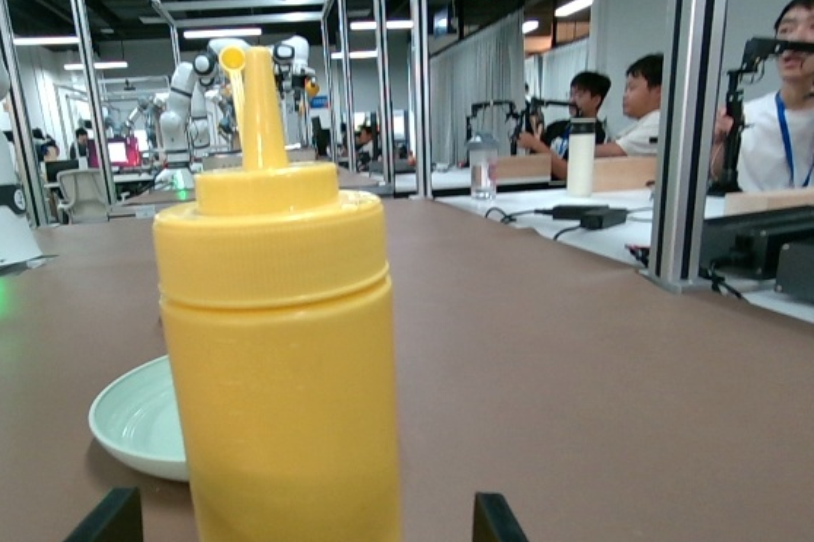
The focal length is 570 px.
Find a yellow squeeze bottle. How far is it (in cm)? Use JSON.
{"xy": [277, 289], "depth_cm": 12.7}
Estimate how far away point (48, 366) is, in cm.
51.7
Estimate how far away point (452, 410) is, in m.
0.384
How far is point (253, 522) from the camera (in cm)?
14.5
